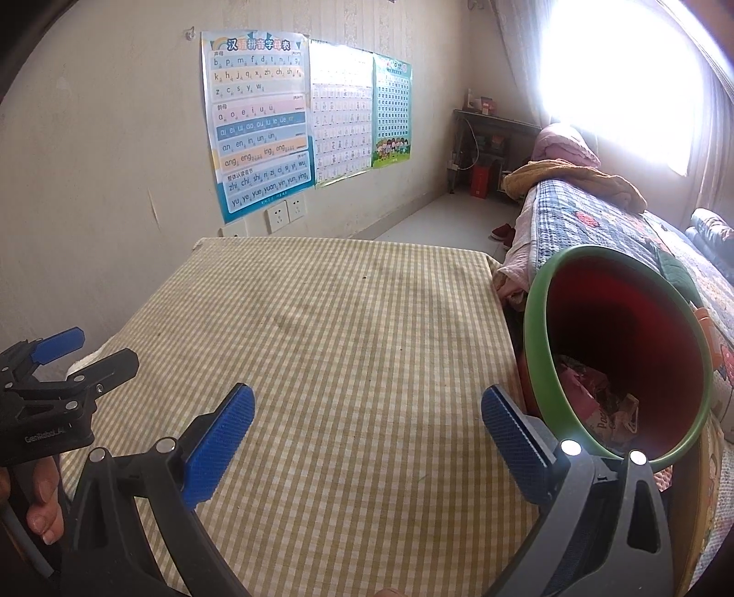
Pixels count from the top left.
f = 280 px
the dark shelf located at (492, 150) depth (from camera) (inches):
77.1
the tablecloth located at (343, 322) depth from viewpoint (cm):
33.0
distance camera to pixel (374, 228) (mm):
1443
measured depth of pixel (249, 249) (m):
0.474
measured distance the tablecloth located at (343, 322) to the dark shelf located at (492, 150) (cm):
239.2
